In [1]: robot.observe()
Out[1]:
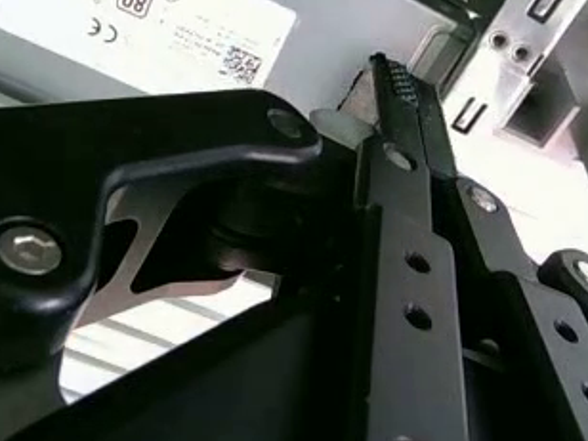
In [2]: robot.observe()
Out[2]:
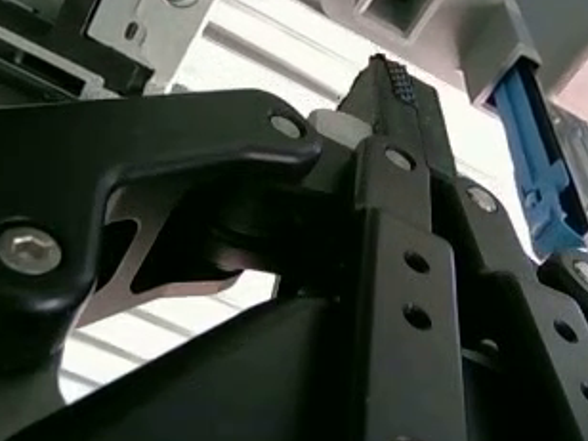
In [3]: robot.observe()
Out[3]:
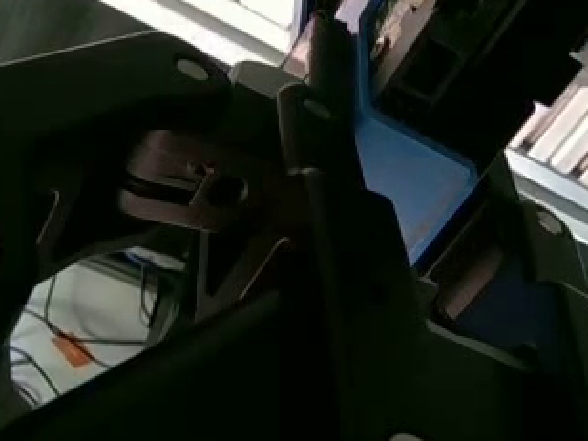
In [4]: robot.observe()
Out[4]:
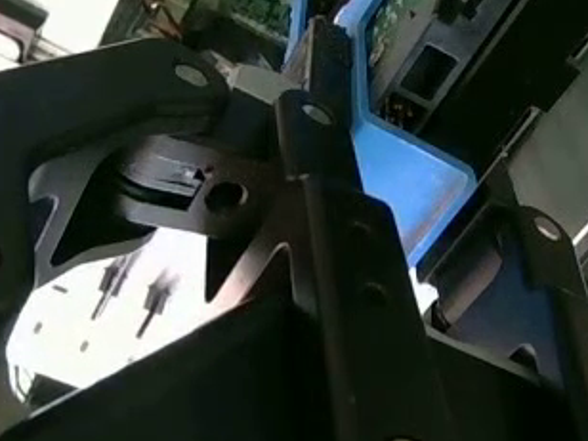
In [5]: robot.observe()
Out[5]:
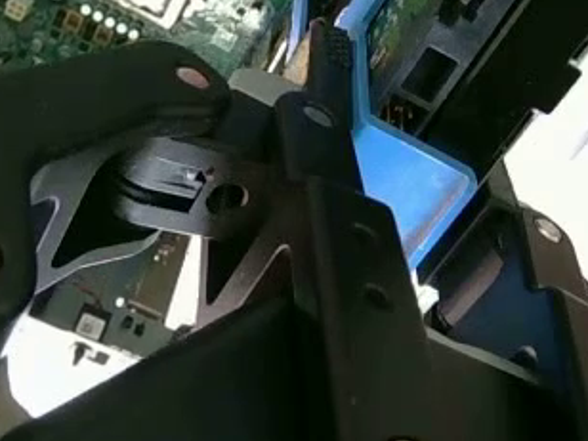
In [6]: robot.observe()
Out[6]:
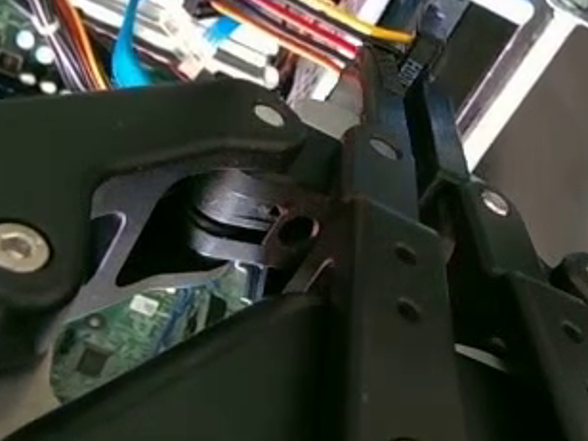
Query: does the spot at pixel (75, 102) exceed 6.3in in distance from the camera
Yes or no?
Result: no
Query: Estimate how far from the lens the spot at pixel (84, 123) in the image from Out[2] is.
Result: 3.8in
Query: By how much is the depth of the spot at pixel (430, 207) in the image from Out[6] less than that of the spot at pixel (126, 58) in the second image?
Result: 2.7in
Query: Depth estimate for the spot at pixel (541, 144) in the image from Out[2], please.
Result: 11.0in
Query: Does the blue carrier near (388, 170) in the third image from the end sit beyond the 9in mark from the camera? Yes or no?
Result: no
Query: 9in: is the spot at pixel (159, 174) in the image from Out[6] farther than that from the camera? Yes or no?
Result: no
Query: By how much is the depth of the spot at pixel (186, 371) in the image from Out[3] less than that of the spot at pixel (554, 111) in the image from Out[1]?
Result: 10.7in
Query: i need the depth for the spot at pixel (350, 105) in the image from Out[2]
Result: 6.2in
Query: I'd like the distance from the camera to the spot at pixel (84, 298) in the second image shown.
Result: 3.1in
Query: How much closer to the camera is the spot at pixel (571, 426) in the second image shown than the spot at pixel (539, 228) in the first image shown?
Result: 13.9in
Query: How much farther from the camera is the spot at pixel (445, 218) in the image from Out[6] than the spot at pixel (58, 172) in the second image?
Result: 1.5in
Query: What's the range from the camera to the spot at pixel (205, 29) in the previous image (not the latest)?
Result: 17.0in
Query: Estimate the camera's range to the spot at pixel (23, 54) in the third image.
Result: 52.1in
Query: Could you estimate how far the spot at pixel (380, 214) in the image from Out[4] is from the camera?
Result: 3.8in
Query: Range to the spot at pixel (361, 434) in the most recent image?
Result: 2.7in
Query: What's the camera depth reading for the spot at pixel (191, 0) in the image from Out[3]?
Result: 16.3in
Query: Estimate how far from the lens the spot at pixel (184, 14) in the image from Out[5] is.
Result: 16.7in
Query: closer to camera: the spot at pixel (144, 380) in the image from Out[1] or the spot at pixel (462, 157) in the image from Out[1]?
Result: the spot at pixel (144, 380) in the image from Out[1]
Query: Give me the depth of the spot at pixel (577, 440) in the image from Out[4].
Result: 3.2in
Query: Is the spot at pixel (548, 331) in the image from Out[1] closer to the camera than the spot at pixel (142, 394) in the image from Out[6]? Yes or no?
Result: no
